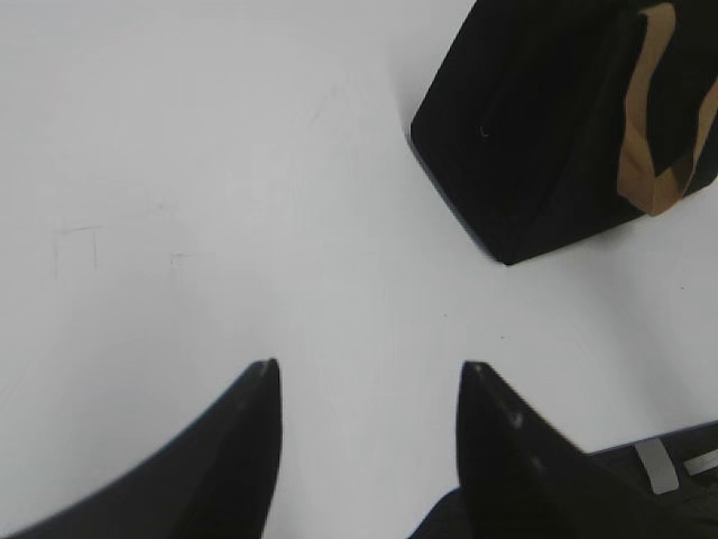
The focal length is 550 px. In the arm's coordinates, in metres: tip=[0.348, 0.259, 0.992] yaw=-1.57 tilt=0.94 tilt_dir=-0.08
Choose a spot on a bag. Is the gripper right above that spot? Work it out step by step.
Bag: pixel (562, 126)
Spot straight below the gripper: (321, 529)
Error right in the image ~ 0.118 m
Error up in the image ~ 0.191 m
Image right, in the arm's axes = (cos(yaw), sin(yaw)) = (cos(-1.57), sin(-1.57)) = (0.001, -1.000)
Image up, in the arm's axes = (-sin(yaw), cos(yaw)) = (1.000, 0.001)
Move = error right * image right + error up * image up = 0.118 * (0.001, -1.000) + 0.191 * (1.000, 0.001) = (0.191, -0.118) m
New position = tip + move = (0.348, 0.259) + (0.191, -0.118) = (0.539, 0.141) m
Length of the move = sqrt(0.191**2 + (-0.118)**2) = 0.225 m
Lined up (within 0.02 m)? 0.225 >= 0.02, so no
